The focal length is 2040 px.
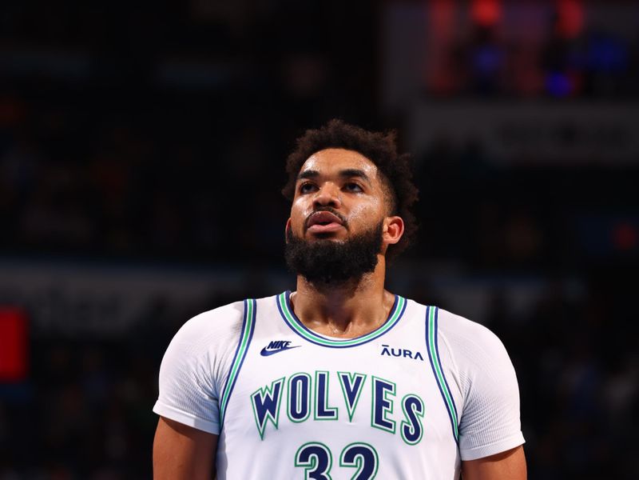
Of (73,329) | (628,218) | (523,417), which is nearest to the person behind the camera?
(523,417)

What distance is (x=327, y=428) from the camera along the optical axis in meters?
6.60

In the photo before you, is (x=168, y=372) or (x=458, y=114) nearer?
(x=168, y=372)

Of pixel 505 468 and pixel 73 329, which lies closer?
pixel 505 468

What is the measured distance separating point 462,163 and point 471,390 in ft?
65.1

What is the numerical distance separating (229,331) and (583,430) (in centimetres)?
1235

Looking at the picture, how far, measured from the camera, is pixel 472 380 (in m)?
6.91

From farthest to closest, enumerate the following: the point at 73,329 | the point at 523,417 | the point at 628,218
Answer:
the point at 628,218, the point at 73,329, the point at 523,417

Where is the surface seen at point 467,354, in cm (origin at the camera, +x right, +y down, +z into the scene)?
(51, 39, 700)

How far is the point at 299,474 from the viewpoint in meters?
6.55

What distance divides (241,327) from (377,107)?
24547 millimetres

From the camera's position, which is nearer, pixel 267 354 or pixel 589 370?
pixel 267 354

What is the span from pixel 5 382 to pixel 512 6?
49.0 ft

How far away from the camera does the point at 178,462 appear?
6.80 metres

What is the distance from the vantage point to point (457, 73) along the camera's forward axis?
101 feet

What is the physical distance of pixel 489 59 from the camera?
3030 centimetres

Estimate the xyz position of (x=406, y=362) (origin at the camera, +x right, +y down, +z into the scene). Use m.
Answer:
(0.30, 0.42, 6.92)

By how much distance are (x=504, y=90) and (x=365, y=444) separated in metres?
24.0

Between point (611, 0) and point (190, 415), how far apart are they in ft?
83.1

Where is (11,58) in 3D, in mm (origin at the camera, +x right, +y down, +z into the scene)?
(-4482, -2645, 29703)

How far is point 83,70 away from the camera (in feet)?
98.1

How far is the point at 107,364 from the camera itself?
851 inches

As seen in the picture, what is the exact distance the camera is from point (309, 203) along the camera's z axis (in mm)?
7246
